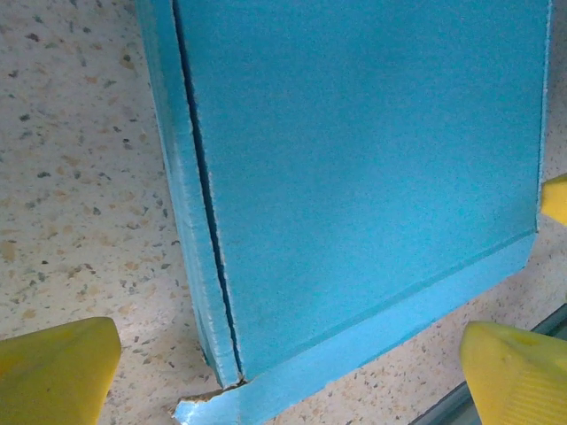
**State the gripper-frame displacement from the fingertips to the thin blue paper box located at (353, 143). Answer in m. Just the number. Use signs: + is right and up and forward.**
[0.022, 0.040, 0.050]

